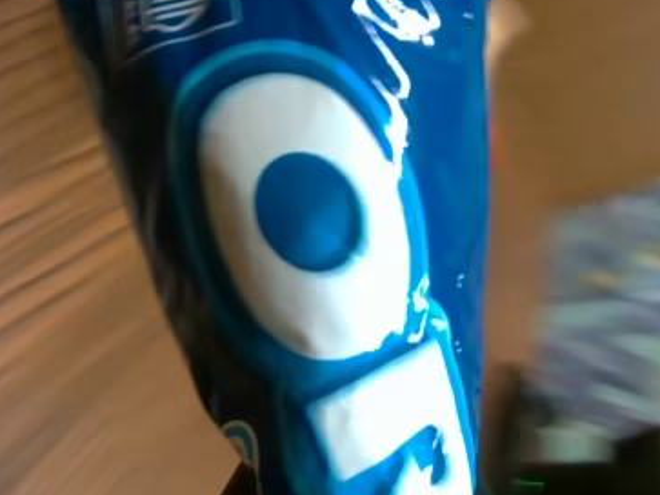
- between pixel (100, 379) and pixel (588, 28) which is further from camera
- pixel (588, 28)
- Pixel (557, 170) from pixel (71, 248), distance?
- about 789 millimetres
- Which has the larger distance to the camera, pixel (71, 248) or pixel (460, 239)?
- pixel (71, 248)
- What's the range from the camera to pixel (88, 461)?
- about 214 millimetres
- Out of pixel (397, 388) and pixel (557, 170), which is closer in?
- pixel (397, 388)
